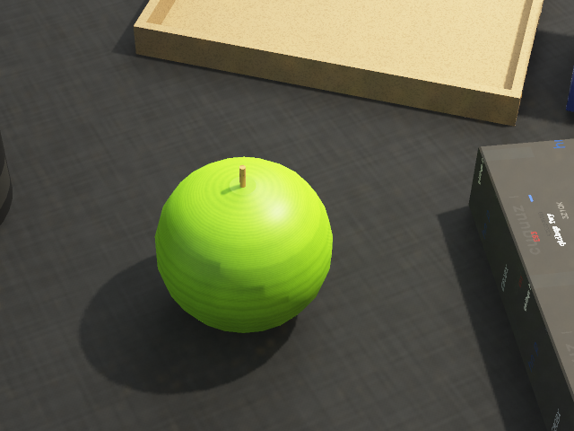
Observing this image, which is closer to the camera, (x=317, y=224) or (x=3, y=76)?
(x=317, y=224)

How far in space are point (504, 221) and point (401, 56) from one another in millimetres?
165

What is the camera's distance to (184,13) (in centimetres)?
67.2

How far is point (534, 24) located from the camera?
641mm

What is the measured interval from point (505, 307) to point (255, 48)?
199 millimetres

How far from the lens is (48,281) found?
0.532 metres

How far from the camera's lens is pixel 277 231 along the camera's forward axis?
1.538 ft

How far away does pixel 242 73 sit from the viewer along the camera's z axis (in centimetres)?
63.8

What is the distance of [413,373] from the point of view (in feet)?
1.635

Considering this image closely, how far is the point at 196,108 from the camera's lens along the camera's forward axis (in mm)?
618

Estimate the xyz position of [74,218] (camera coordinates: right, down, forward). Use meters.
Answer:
(-0.101, 0.001, 0.560)

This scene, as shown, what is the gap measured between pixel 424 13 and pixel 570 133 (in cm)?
12.0

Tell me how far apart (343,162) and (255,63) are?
82 mm

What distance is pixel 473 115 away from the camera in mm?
613

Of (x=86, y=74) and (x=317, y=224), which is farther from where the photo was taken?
(x=86, y=74)

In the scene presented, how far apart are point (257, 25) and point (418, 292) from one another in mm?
209

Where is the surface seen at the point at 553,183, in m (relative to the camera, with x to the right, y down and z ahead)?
(0.119, -0.014, 0.525)

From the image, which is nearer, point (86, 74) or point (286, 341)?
point (286, 341)

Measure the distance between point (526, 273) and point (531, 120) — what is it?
14.9 cm

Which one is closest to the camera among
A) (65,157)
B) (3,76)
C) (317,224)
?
(317,224)

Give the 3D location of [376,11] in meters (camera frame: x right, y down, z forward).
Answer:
(0.051, -0.117, 0.675)

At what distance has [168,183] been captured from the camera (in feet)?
1.896

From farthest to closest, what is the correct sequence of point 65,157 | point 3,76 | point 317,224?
point 3,76
point 65,157
point 317,224
